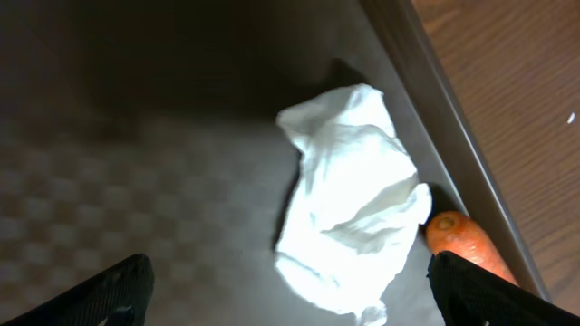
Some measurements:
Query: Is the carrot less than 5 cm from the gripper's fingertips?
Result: nope
